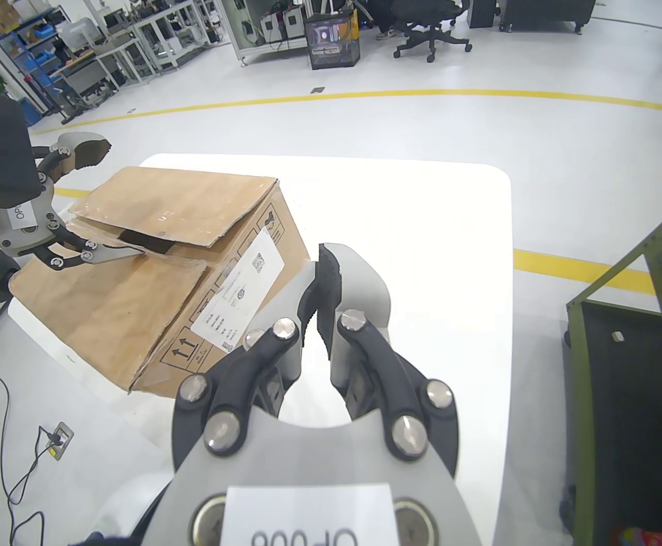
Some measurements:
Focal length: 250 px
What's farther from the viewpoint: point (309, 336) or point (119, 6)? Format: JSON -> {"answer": "point (119, 6)"}
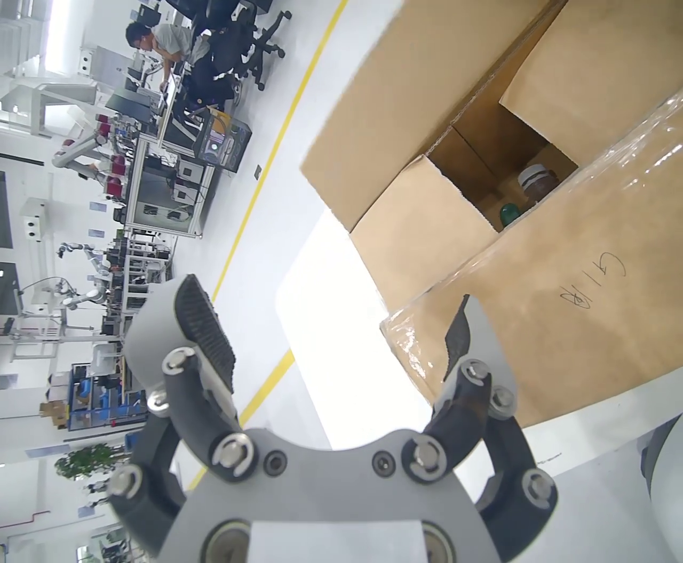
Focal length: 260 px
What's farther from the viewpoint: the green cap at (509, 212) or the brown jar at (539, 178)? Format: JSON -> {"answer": "green cap"}
